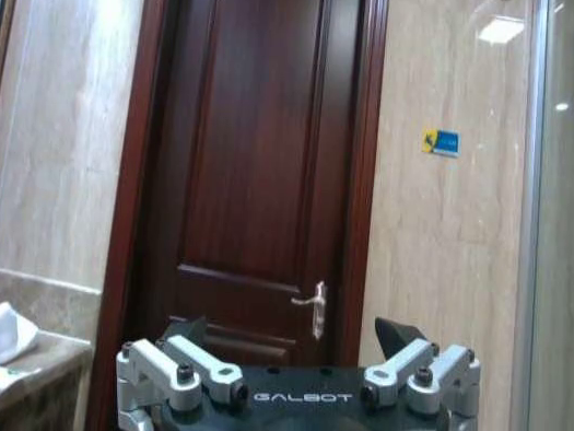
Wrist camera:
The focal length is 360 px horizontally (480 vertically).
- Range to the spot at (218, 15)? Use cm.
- 130.5 centimetres
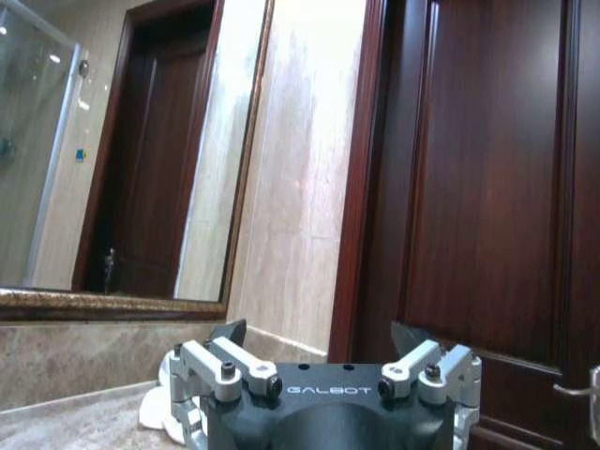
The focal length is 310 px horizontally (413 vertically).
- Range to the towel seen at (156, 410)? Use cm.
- 66.1 centimetres
